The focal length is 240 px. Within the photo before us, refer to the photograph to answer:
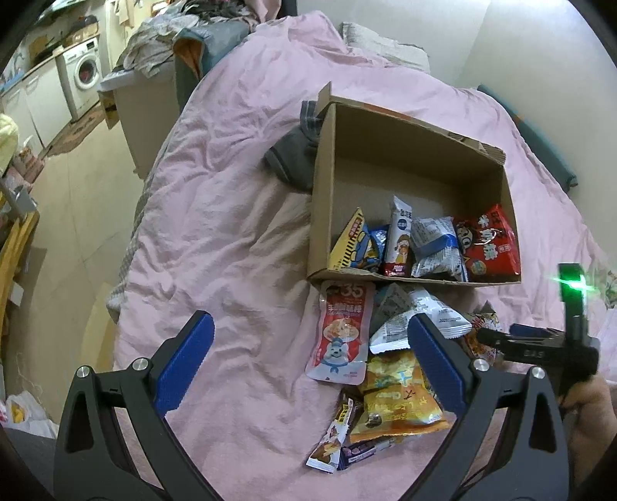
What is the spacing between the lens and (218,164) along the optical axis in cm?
33.9

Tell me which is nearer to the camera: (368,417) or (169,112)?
(368,417)

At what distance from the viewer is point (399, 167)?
32.8 cm

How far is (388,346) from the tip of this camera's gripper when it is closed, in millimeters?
94

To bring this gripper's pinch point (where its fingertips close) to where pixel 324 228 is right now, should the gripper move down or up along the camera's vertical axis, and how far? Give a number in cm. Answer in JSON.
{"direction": "up", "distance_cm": 5.1}

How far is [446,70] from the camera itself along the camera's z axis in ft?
3.856

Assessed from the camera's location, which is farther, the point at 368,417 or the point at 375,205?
the point at 375,205

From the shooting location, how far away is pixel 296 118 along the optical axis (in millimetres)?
441

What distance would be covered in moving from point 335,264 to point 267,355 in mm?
115

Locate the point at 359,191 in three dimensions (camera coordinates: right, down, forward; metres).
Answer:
(0.068, -0.076, 0.315)

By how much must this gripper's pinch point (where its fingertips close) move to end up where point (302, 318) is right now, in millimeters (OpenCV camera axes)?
(-8, 39, 107)

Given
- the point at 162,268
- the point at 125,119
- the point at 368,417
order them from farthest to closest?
the point at 125,119 > the point at 162,268 > the point at 368,417

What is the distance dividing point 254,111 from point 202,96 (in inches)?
4.22

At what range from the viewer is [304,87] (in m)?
0.498

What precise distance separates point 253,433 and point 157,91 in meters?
0.818

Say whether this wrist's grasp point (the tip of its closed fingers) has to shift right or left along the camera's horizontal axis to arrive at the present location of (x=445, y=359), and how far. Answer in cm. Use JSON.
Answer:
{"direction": "right", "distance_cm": 5.0}

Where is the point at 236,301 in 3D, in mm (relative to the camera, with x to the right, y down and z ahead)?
(-74, 55, 229)

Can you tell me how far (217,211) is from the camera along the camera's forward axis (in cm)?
28.9

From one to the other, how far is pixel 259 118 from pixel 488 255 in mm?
451

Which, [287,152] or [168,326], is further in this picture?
[287,152]

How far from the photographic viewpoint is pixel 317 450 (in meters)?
0.159

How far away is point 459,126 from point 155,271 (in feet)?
3.022

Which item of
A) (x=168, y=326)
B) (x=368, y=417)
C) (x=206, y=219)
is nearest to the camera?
(x=368, y=417)

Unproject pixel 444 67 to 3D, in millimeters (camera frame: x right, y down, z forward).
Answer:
(994, -1324, 1156)

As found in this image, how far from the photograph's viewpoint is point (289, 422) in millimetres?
177

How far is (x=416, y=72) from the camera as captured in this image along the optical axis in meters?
0.781

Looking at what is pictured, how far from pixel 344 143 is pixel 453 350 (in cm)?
27.9
